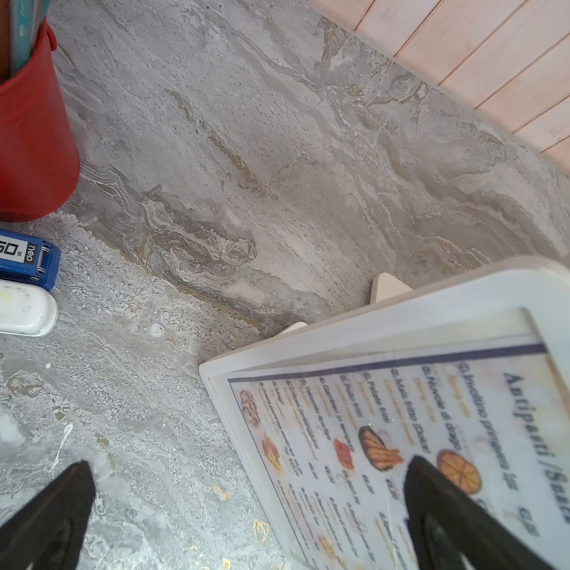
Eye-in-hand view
Input: Estimate the left/right move needed to align the gripper with the old menu at pixel (469, 408). In millimeters, please. Leave out the unit. Count right as positive.
Output: +82
Input: After a 60 mm push forward along its pointing axis, is the end effector still shy of the old menu at pixel (469, 408)? (Y/N)
Output: N.
